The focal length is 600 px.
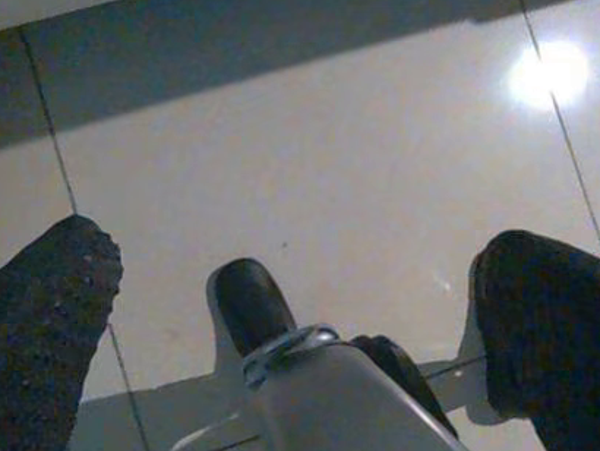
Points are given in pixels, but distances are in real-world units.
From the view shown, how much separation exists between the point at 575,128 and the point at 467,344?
0.942ft

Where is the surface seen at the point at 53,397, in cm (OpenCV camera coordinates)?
(-3.2, 2.2, 7.4)

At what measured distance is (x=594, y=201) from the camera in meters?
0.725

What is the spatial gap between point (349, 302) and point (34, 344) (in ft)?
1.991

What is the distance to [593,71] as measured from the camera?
728 mm

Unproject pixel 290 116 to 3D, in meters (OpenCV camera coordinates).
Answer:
(-0.012, -0.123, 0.664)

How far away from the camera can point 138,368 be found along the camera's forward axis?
2.033 feet

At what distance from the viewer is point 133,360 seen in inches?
24.38

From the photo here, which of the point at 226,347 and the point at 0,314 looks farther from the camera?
the point at 226,347

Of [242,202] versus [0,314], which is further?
[242,202]

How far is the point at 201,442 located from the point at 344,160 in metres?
0.345

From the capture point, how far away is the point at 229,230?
2.113ft

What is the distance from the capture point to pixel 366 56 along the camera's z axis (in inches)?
26.87

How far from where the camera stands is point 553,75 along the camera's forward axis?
0.718 m

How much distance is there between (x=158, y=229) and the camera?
632 mm

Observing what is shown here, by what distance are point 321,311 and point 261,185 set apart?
0.154 meters

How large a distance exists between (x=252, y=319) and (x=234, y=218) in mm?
112

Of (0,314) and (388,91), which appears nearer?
(0,314)

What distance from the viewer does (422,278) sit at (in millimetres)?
683

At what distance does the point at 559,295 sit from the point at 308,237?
574mm

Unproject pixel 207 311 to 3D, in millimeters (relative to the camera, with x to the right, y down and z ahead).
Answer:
(-101, 93, 635)
